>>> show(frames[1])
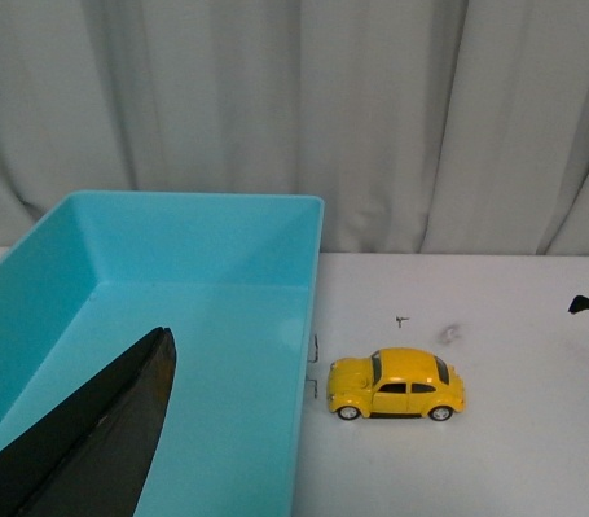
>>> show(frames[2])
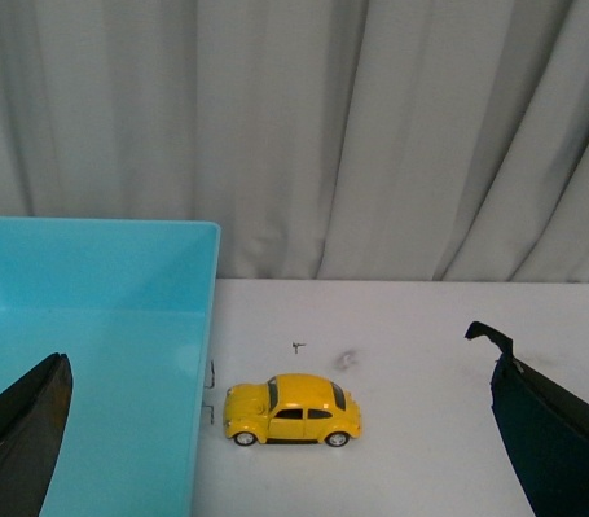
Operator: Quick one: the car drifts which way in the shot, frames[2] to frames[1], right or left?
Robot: right
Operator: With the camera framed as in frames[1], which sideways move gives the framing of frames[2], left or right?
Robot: right
